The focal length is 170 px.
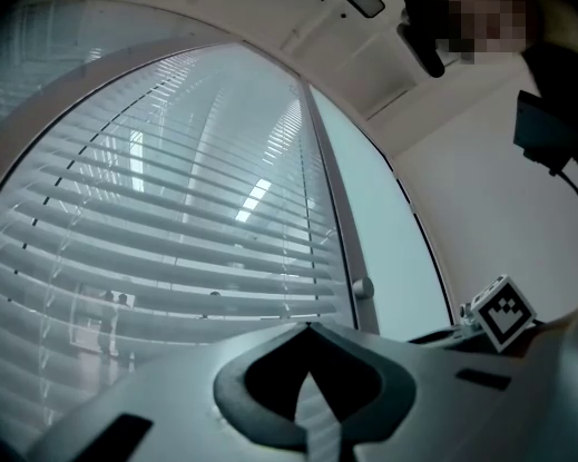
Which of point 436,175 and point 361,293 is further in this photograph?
point 436,175

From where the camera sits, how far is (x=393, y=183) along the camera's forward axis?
0.986 metres

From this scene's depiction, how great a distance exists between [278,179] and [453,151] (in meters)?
1.444

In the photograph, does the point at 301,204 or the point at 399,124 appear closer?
the point at 301,204

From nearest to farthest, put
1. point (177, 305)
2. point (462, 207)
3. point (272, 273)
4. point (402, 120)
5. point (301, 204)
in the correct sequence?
point (177, 305) < point (272, 273) < point (301, 204) < point (462, 207) < point (402, 120)

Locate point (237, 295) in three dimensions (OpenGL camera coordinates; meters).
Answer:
(-0.049, -0.060, -0.151)

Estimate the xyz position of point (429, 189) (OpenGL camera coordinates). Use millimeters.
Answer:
(1027, 324, -981)

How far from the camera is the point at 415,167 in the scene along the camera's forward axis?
107.6cm

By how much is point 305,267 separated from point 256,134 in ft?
0.811

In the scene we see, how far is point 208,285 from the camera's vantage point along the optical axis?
0.462 feet

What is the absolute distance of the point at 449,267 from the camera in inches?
31.41

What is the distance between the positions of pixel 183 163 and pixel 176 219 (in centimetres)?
7.4

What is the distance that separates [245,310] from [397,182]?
52.64 inches

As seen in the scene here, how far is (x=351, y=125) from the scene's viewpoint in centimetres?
98.5

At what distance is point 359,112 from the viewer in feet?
7.036

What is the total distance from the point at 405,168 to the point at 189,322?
157.3 cm

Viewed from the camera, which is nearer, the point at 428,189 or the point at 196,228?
the point at 196,228

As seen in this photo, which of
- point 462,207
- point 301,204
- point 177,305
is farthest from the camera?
point 462,207

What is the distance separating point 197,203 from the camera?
0.532 ft

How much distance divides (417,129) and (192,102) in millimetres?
2248

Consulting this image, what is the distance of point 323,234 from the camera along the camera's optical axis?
24.2 centimetres

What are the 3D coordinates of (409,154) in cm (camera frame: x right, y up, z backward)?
(98.3, 66.4, -112.9)

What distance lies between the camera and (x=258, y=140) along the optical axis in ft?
0.903
